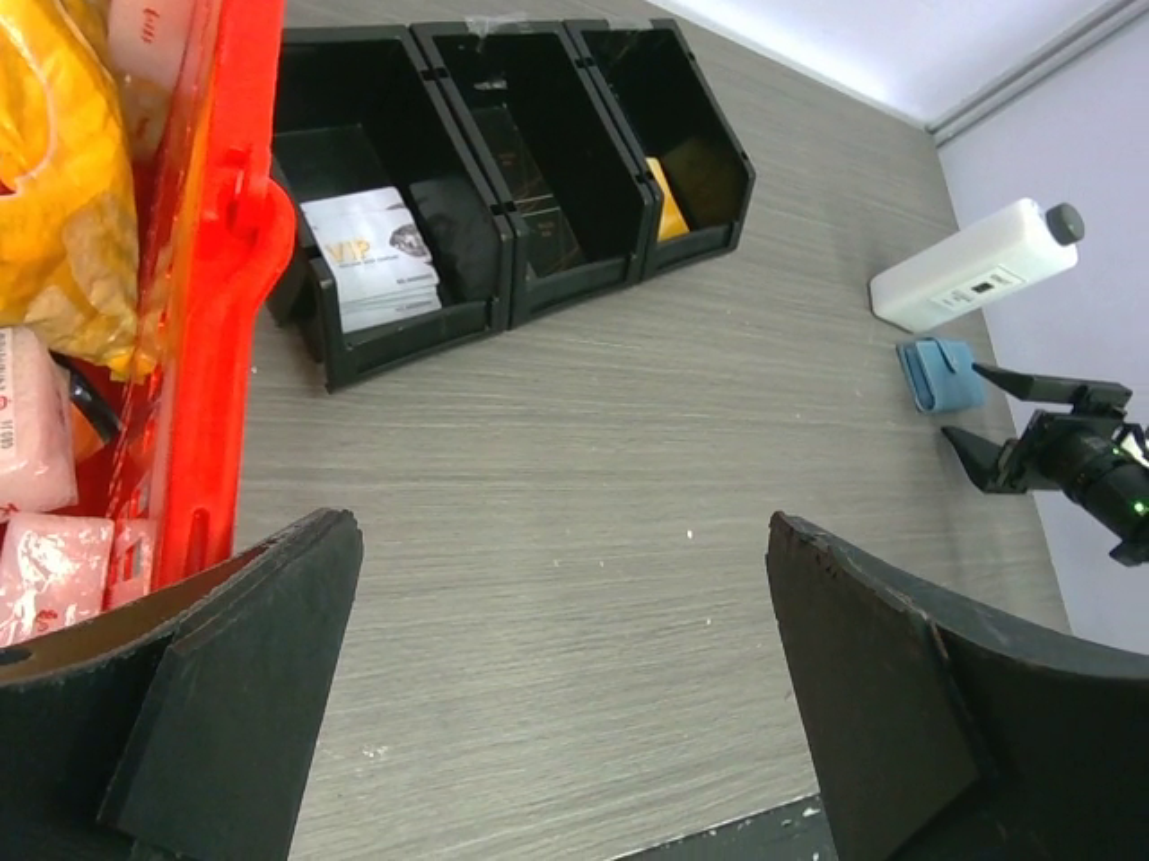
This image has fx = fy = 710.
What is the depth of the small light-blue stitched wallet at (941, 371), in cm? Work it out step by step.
Real size ≈ 7.5 cm
Edge pixels: (932, 338), (951, 409)
Size in pixels = sqrt((951 - 932)^2 + (409 - 338)^2) = 73 px
Depth = focal length * real size / size in pixels = 710 * 7.5 / 73 = 72.9 cm
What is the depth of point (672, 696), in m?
0.461
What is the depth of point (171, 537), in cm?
13.1
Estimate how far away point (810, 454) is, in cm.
59.8
